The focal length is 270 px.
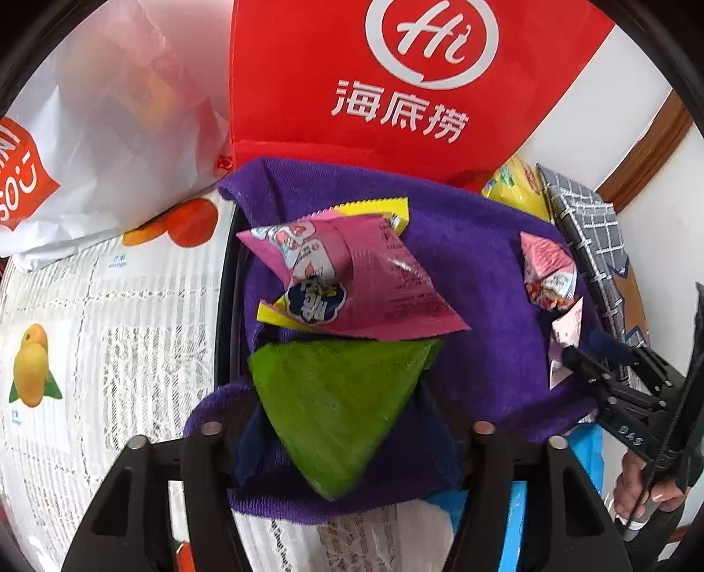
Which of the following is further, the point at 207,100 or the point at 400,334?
the point at 207,100

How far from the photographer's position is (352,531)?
11.3cm

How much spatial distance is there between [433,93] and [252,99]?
0.114 meters

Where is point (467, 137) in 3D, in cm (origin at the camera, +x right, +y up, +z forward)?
(9.0, 12.7, 16.0)

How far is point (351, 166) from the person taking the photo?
0.587 feet

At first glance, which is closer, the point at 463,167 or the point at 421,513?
the point at 421,513

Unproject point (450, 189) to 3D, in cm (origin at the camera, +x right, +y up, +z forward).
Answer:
(8.6, 9.7, 20.0)

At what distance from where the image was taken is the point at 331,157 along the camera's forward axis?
0.174 meters

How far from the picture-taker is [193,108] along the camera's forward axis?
129mm

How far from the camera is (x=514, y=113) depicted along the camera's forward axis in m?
0.133

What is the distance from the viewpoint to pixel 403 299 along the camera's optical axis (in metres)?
0.118

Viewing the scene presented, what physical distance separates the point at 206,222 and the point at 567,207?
371 millimetres

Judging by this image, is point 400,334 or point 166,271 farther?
point 166,271

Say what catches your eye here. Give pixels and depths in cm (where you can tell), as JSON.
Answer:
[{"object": "yellow serrated wrapper", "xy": [374, 207], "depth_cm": 15.5}, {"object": "green triangular snack pouch", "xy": [339, 405], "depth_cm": 8.3}, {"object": "thin white plastic shopping bag", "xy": [110, 114]}, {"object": "cartoon label", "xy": [352, 281], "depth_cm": 11.1}]

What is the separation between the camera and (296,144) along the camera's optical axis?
0.161m

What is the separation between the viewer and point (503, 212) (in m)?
0.219

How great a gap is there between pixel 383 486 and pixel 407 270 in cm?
10.0

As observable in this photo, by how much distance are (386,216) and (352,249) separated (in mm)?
53
